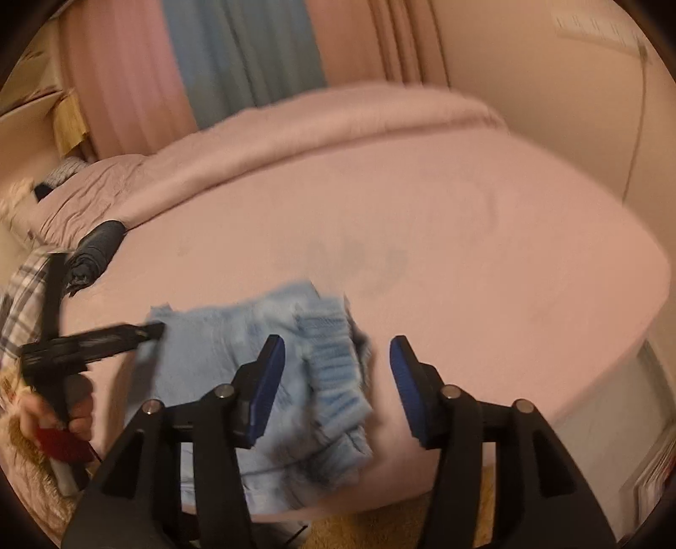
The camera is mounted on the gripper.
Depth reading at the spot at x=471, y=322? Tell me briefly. About 20.1 cm from the camera.
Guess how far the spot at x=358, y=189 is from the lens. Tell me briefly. 40.8 cm.
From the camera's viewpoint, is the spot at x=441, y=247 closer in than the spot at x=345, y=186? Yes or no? yes
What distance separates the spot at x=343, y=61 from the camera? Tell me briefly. 102.0 cm.
